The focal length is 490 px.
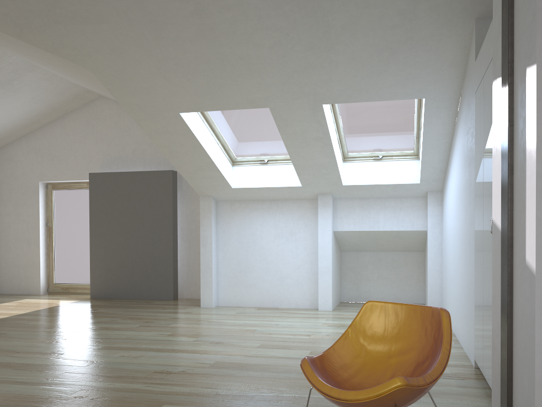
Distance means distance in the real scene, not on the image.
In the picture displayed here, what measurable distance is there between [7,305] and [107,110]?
3794mm

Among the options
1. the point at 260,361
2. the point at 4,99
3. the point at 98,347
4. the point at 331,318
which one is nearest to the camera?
the point at 260,361

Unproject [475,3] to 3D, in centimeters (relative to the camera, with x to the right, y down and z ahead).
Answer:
(161, -156, 389)

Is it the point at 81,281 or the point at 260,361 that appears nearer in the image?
the point at 260,361

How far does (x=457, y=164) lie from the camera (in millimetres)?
5084

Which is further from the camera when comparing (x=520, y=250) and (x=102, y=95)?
(x=102, y=95)

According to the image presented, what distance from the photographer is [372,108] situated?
5.87 meters

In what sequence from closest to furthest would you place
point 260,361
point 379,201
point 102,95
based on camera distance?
point 260,361, point 379,201, point 102,95

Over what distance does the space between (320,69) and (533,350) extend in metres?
3.74

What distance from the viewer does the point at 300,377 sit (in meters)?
3.67

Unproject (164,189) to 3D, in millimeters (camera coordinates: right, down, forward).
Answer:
(-1821, -227, 8627)

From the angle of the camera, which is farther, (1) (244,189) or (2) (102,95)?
(2) (102,95)

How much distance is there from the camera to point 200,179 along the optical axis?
282 inches

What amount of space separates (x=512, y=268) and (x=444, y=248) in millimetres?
4805

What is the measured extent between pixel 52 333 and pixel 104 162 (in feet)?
14.4

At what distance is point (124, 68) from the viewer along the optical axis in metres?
5.11

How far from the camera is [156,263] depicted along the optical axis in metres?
8.59

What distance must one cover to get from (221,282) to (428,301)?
10.3 feet

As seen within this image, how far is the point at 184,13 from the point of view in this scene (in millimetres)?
4356

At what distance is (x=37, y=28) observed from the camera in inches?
187

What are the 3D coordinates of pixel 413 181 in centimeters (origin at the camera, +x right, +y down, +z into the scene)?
(195, -30, 662)

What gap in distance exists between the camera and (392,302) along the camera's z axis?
267 cm

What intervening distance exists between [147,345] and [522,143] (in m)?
4.19
